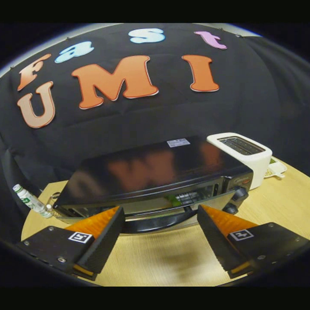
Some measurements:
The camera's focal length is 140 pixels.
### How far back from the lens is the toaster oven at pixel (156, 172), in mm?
About 240 millimeters.

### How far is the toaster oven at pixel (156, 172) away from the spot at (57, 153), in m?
Around 0.711 meters.

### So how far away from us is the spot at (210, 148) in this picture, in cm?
29.1 centimeters.

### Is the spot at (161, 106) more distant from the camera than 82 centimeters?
No.

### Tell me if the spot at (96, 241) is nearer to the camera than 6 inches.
Yes.

